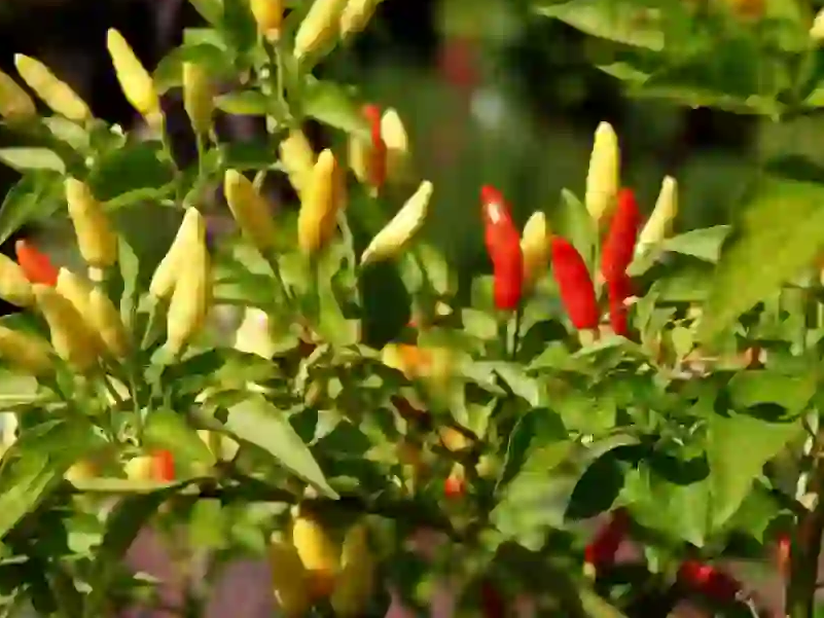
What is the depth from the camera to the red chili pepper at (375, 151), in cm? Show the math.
Edges: (374, 104), (378, 189)
Actual size across the line of sight ≈ 2.9 cm
Apparent size = √((378 − 374)² + (189 − 104)²) = 85 px
Focal length ≈ 4310 px
Depth = focal length × actual size ÷ apparent size = 4310 × 2.9 ÷ 85 = 147.0 cm
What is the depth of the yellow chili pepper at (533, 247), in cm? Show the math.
Edges: (535, 211), (535, 279)
Actual size across the line of sight ≈ 2.2 cm
Apparent size = 279 − 211 = 68 px
Depth = focal length × actual size ÷ apparent size = 4310 × 2.2 ÷ 68 = 139.4 cm
